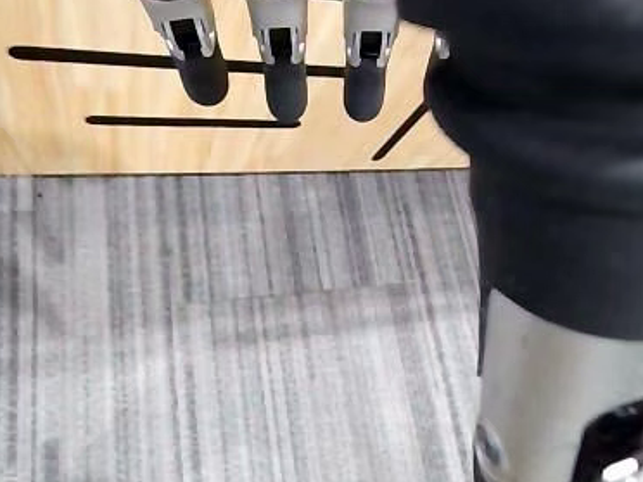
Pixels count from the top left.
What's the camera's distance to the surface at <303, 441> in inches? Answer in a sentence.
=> I'd say 24.1 in.
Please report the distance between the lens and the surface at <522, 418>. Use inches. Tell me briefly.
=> Roughly 3.5 in.
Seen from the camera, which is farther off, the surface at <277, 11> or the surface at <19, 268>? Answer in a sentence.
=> The surface at <19, 268> is the more distant one.
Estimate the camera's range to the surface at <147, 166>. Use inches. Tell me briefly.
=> Roughly 23.3 in from the viewpoint.
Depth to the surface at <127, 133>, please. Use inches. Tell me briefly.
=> 20.9 in.
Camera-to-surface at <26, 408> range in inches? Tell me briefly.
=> 22.3 in.
